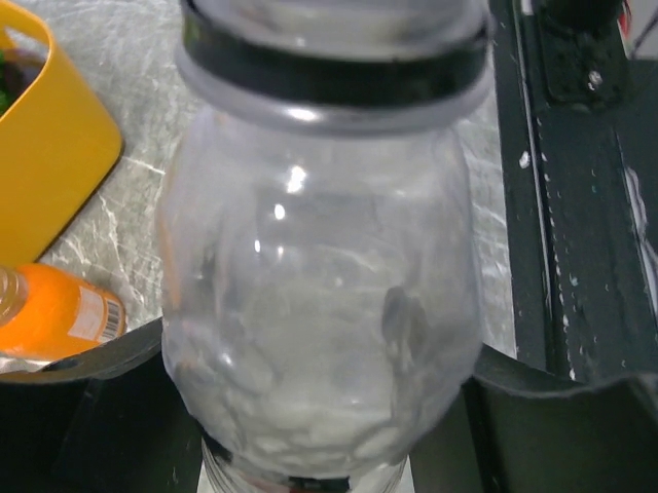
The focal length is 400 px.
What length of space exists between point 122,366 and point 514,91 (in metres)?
0.412

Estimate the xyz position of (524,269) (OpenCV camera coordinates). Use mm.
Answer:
(156, 16, 316)

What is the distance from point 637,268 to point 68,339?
0.419 metres

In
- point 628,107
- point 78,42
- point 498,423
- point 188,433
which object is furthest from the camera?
point 78,42

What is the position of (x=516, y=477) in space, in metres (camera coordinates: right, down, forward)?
(0.029, 0.035, 0.061)

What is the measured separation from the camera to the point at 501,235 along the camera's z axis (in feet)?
1.064

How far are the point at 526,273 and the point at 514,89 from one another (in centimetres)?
18.5

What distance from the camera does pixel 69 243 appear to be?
37.3 centimetres

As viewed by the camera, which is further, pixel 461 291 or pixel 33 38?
pixel 33 38

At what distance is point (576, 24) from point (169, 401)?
1.500 ft

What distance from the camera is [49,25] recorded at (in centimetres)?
50.0

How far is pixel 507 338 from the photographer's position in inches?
11.59

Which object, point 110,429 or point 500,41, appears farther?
point 500,41

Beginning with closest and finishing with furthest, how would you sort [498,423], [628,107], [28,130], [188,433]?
[498,423], [188,433], [28,130], [628,107]

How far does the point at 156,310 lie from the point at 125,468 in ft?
0.930

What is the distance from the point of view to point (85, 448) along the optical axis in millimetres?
62

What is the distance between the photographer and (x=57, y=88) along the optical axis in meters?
0.305

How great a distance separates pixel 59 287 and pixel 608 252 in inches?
15.80

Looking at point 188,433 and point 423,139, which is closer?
point 188,433

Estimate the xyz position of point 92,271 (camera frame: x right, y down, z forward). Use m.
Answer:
(-0.212, 0.020, 0.359)

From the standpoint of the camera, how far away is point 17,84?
32.0cm

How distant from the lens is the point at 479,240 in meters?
0.325

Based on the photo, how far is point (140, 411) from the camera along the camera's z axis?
78 mm
